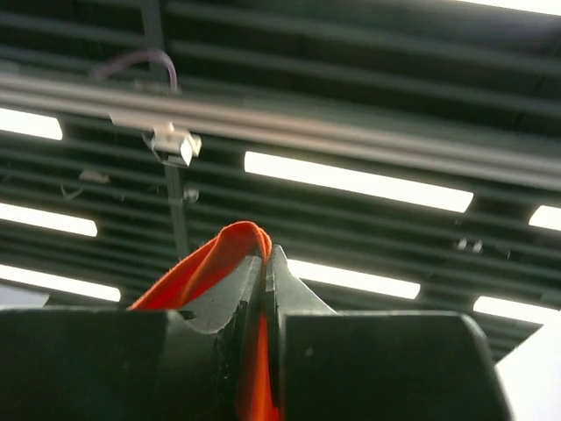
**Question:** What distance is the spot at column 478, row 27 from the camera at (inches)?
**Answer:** Close to 53.4 inches.

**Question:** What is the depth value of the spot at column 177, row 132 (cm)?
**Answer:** Looks like 44.1 centimetres.

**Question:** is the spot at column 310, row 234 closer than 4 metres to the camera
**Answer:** yes

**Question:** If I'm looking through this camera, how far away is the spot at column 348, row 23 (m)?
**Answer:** Roughly 1.421 metres.

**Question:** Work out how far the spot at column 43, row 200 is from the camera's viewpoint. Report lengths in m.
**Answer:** 2.240 metres or so.

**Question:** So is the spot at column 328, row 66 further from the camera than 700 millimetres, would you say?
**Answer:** yes

